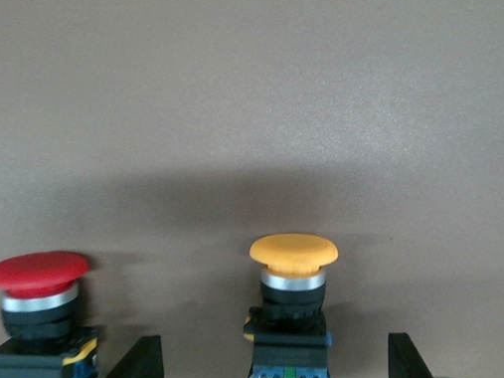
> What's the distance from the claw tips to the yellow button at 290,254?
3.8 centimetres
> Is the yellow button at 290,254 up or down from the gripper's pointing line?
up
